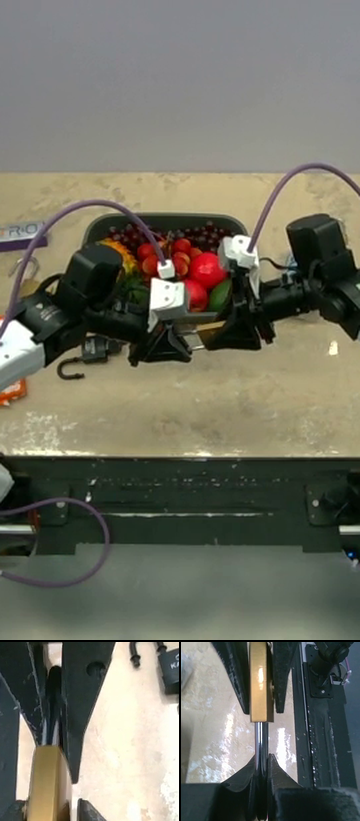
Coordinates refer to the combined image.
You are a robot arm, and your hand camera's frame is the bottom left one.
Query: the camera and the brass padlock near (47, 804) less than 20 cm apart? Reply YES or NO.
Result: YES
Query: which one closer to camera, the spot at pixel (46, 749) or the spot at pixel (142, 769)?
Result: the spot at pixel (46, 749)
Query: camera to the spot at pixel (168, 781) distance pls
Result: around 39.7 cm
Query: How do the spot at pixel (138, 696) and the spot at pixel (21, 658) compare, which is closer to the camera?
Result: the spot at pixel (21, 658)
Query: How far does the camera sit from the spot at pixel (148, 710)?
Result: around 43.4 cm
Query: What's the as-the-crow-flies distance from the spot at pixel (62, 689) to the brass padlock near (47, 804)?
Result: around 5.8 cm
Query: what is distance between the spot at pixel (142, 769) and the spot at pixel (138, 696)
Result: around 9.5 cm
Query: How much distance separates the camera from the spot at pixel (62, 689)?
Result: around 15.4 cm
